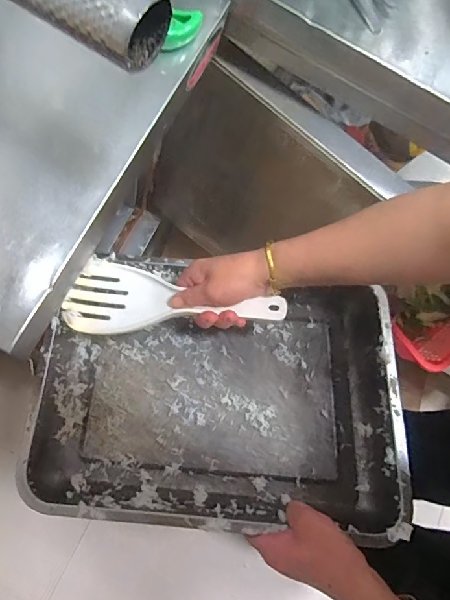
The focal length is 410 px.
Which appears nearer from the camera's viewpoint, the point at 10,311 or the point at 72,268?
the point at 10,311

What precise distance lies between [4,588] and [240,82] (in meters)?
1.08

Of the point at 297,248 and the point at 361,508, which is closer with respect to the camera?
the point at 297,248

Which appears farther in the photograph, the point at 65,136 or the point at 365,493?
the point at 365,493

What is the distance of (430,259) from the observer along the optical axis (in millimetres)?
359

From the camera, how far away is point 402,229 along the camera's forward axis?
358 millimetres

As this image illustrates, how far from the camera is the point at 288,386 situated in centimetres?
50.7

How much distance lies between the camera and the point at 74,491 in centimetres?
41.6

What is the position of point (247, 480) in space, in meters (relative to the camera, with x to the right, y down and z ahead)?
(0.020, 0.197, 0.458)

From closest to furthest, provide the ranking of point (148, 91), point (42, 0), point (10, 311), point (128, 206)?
point (42, 0) → point (10, 311) → point (148, 91) → point (128, 206)

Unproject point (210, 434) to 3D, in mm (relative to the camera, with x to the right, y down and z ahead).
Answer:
(-21, 154, 474)

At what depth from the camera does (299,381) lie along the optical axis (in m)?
0.51

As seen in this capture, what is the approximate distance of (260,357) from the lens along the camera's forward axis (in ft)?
1.70

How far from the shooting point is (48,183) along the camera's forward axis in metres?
0.30

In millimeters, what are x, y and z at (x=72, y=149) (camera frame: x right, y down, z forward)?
(-123, -119, 314)

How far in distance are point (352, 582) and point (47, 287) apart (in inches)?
13.63

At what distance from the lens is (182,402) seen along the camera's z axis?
1.588 ft

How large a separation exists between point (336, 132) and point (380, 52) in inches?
3.35

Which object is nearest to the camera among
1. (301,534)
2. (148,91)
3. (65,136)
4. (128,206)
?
(65,136)

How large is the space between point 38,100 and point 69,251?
0.13 m

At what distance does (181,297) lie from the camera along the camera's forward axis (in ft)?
1.50

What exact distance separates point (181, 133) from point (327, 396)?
44.1 cm

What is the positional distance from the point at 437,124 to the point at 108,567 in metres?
1.03
